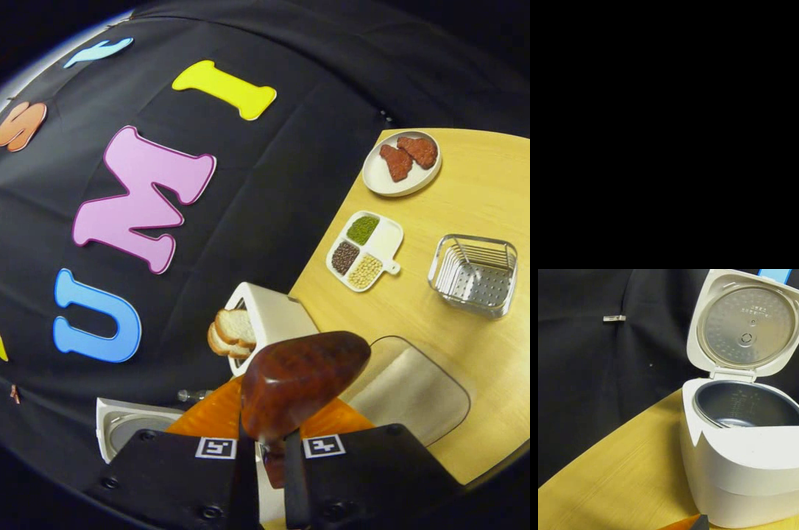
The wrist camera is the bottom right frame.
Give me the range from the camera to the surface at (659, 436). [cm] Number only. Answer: 49.6
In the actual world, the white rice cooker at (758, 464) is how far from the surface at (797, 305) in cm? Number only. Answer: 36.3
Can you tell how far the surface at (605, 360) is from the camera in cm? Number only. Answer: 89.8
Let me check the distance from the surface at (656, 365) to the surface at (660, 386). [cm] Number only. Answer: 10.4
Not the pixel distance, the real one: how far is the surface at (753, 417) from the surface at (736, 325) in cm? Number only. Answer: 23.6
